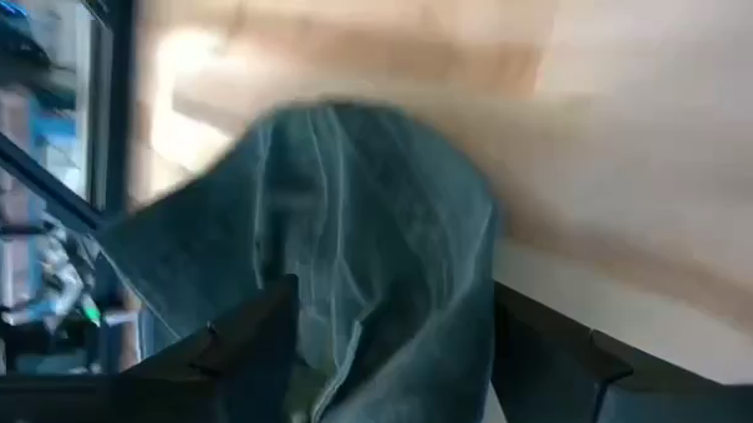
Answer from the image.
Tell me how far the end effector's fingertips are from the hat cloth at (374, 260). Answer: ~48 millimetres
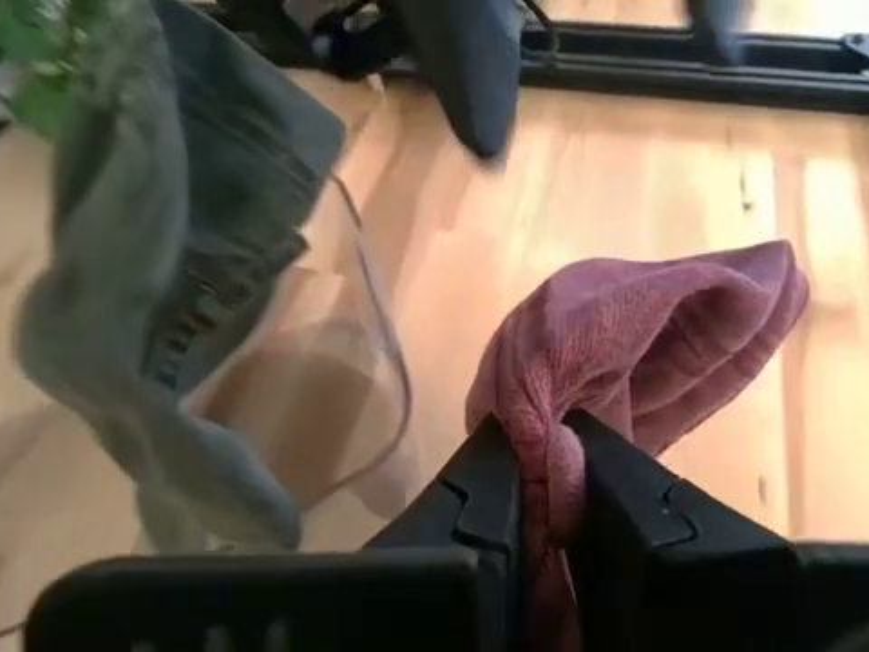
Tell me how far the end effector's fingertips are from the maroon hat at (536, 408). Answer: ~20 millimetres
